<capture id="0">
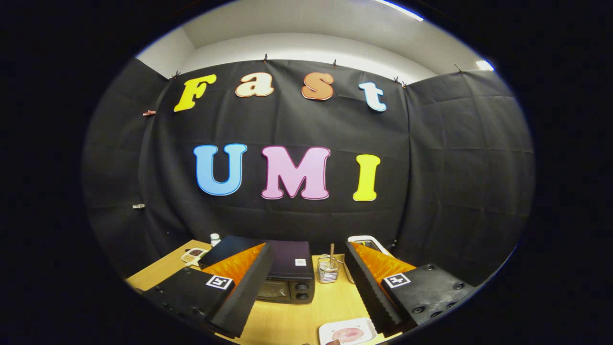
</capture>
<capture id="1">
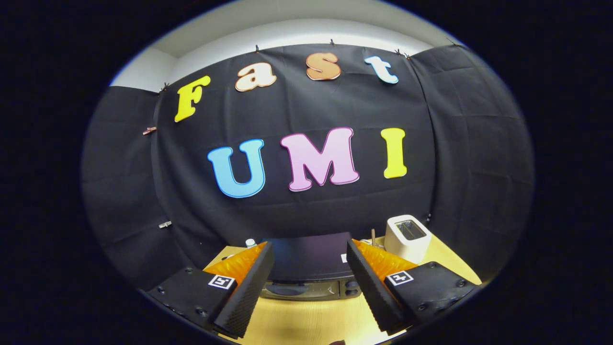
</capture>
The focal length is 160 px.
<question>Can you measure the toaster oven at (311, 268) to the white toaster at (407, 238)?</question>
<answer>approx. 14.1 inches</answer>
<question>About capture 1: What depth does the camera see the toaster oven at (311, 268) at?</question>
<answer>approx. 13.7 inches</answer>
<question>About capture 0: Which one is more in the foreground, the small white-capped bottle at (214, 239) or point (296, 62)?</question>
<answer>the small white-capped bottle at (214, 239)</answer>
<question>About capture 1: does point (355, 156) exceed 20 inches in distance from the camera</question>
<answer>yes</answer>
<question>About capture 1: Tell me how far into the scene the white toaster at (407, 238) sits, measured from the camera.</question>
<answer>approx. 17.5 inches</answer>
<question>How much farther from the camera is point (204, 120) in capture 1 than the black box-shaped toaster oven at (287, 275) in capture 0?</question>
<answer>15.1 inches</answer>
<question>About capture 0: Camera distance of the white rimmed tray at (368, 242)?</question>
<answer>approx. 23.0 inches</answer>
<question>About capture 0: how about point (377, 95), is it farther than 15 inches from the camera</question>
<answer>yes</answer>
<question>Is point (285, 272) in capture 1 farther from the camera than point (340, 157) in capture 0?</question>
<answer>no</answer>
